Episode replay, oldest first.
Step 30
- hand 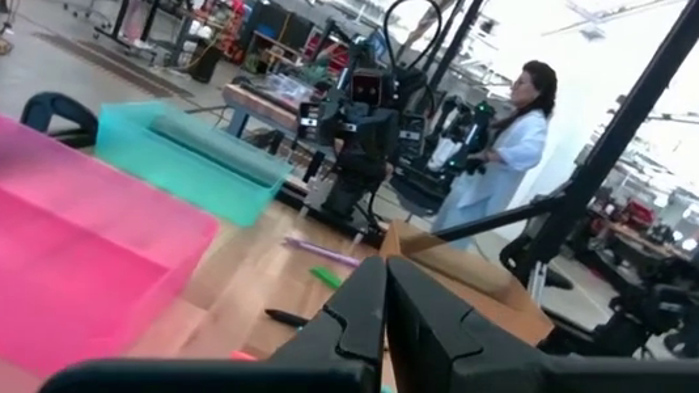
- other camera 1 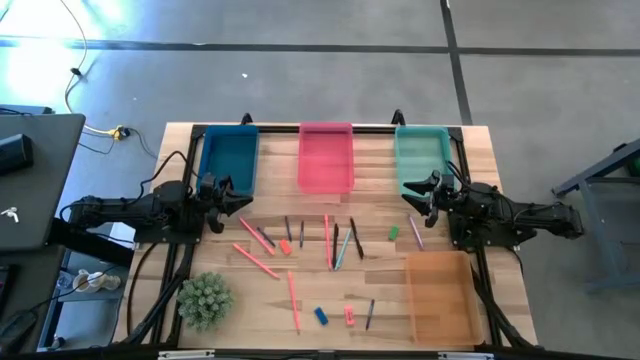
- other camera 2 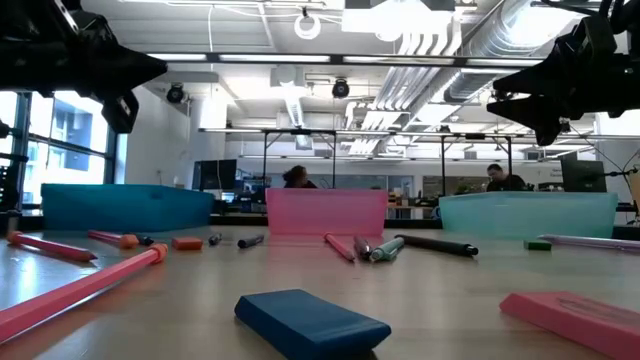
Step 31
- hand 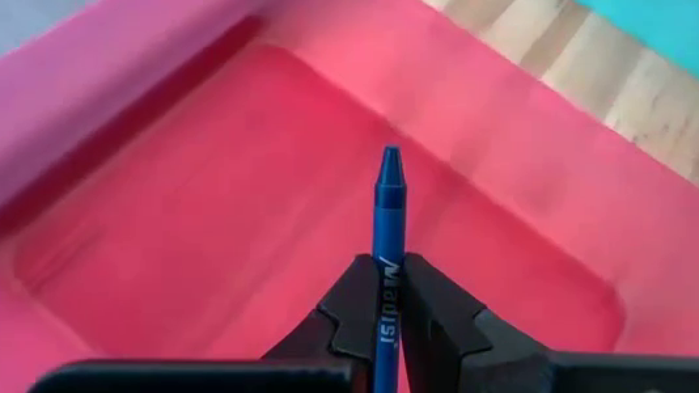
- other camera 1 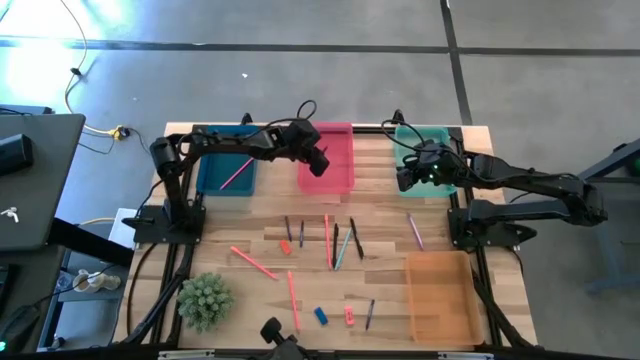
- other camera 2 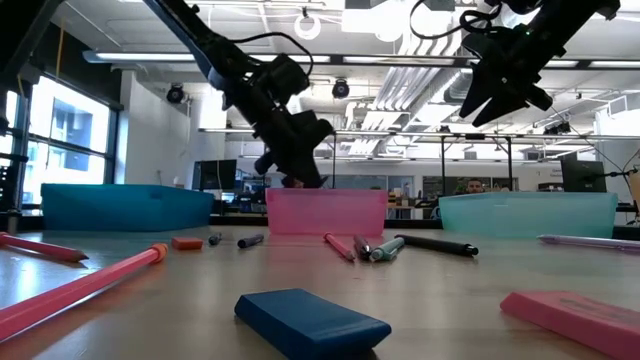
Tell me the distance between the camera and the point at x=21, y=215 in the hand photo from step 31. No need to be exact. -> Approx. 176 mm
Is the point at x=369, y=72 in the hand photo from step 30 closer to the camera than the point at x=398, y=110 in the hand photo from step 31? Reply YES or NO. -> NO
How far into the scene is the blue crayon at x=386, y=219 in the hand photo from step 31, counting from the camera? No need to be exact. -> Approx. 97 mm
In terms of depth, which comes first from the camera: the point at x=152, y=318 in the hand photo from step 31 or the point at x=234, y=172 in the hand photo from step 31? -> The point at x=152, y=318 in the hand photo from step 31
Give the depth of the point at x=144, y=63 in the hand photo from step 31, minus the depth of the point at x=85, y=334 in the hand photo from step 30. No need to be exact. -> -71 mm
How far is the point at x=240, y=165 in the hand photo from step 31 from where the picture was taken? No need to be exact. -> Approx. 202 mm
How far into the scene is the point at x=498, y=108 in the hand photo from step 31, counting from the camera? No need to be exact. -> Approx. 237 mm
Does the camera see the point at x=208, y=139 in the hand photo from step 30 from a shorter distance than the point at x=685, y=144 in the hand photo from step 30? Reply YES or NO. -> YES
